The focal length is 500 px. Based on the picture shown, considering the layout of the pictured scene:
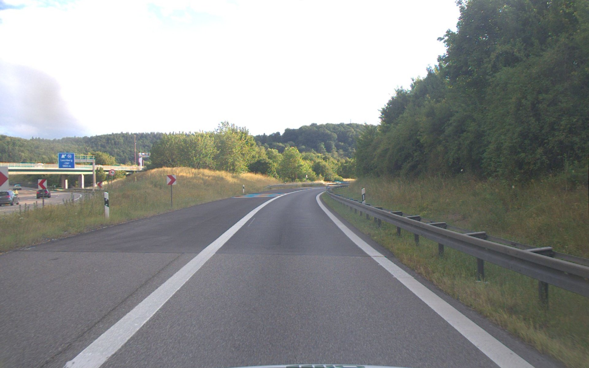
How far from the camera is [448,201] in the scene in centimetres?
1966

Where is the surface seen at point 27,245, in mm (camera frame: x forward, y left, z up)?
(11169, 6129, -1385)

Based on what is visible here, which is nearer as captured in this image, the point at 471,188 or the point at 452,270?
the point at 452,270

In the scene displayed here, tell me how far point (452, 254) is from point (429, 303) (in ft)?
13.8

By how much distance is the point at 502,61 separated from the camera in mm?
19755

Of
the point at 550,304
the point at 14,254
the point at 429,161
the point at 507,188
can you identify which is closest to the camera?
the point at 550,304

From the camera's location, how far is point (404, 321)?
5542 mm

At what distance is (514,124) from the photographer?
16.8 meters

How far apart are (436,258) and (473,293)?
3043 mm

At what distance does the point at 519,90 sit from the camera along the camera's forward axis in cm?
1669

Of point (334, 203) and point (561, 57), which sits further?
point (334, 203)

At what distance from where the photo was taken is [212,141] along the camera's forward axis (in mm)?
76031

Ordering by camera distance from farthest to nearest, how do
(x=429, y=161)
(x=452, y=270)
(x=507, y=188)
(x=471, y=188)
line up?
(x=429, y=161) → (x=471, y=188) → (x=507, y=188) → (x=452, y=270)

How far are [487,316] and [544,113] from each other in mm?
12186

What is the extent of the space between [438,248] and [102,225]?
1072cm

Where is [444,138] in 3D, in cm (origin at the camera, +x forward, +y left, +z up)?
(2118, -619, 175)

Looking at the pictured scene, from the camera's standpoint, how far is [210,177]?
56.5 meters

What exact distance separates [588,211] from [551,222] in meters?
0.92

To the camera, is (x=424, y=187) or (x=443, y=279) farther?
(x=424, y=187)

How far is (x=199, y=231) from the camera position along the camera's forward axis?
14.7 m

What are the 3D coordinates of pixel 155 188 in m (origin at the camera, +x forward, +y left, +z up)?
(37.03, 10.71, -0.50)

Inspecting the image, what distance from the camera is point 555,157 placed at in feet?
54.1

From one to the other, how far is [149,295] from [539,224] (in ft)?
32.0
